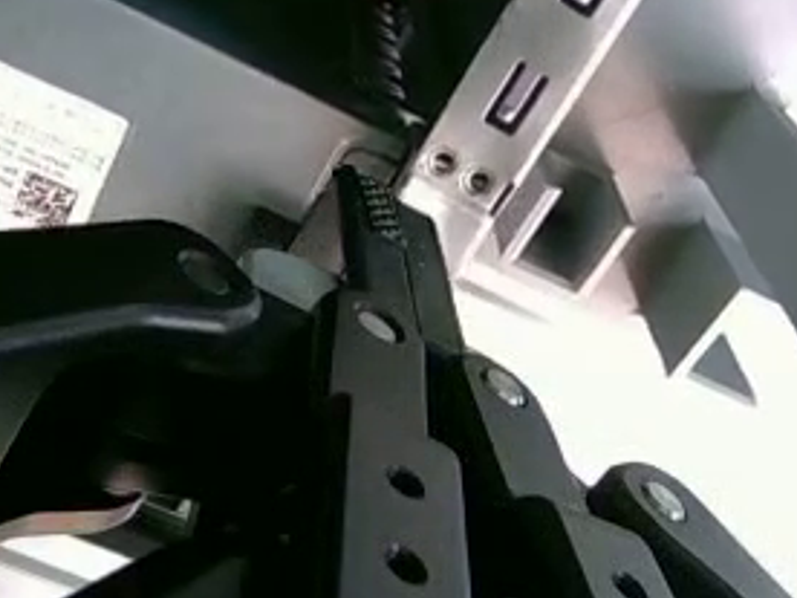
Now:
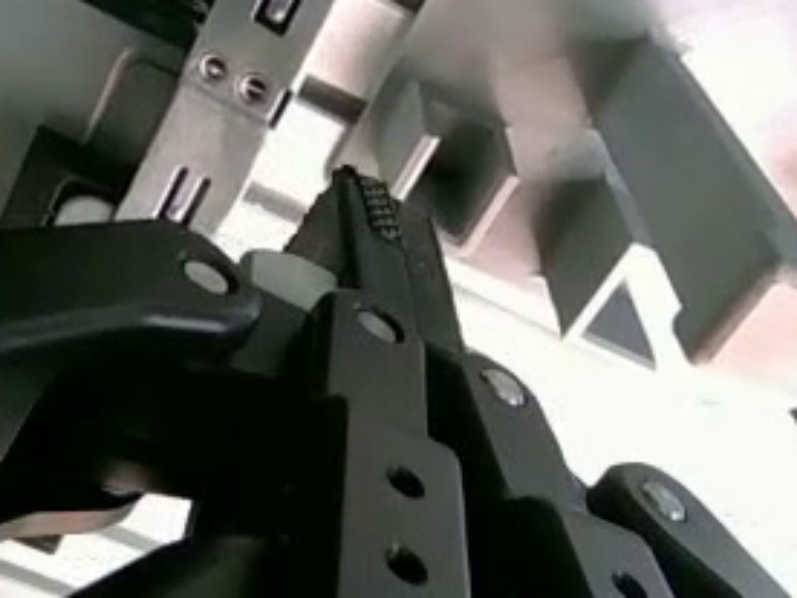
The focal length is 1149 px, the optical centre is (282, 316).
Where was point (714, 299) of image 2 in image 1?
out of view
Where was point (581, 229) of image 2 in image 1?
[681, 271]
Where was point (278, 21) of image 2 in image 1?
[508, 122]
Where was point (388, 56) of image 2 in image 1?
hidden
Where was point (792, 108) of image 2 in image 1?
out of view
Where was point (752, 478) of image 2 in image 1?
out of view
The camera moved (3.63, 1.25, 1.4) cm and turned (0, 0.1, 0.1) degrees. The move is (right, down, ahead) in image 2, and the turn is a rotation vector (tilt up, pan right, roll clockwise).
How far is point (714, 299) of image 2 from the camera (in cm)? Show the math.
Same point in image 1: out of view, so can't triangulate
Depth by eye ≈ 23.1 cm
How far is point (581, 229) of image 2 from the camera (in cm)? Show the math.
Same point in image 1: (681, 271)
Lens distortion: small
Corrected for the turn = (681, 271) rotated by (0, -0.1, -0.1) degrees = (679, 270)
Shift in x = 679 - 581 = 98 px
Pixels from centre = 679 - 282 = 397 px
Depth = (focal length * move right - pixels from centre * move ahead) / shift = (1149 * 3.63 - 397 * 1.4) / 98 = (4170.87 - 555.8) / 98 = 3615.07 / 98 = 36.9 cm
